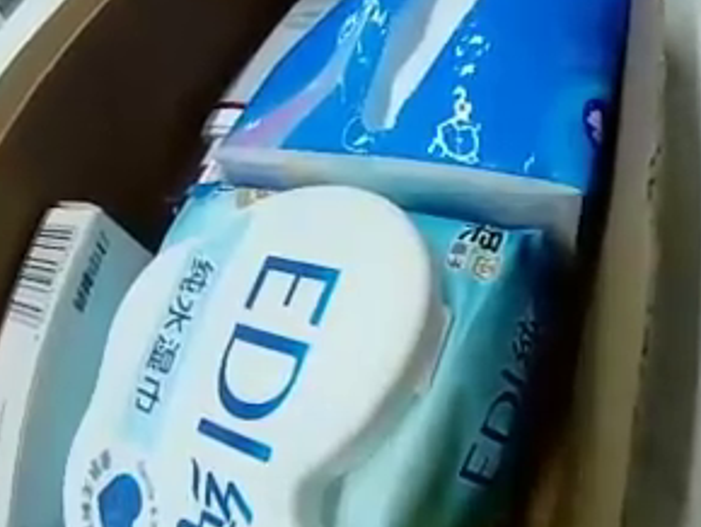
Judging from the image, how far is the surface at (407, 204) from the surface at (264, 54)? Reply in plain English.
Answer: roughly 11.3 cm
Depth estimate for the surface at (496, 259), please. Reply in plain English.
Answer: 9.5 cm from the camera.
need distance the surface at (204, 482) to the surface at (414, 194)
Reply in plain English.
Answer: About 7.1 cm, straight-line.
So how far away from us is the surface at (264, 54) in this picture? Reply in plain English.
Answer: Around 18.8 cm.
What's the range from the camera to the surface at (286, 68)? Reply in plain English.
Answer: Estimated at 14.3 cm.
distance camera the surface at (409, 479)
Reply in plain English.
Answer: It's 7.8 cm away.
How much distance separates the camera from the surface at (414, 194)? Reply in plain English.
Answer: Depth: 11.0 cm.
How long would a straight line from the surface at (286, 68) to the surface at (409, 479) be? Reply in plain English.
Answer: Around 11.6 cm, point to point.
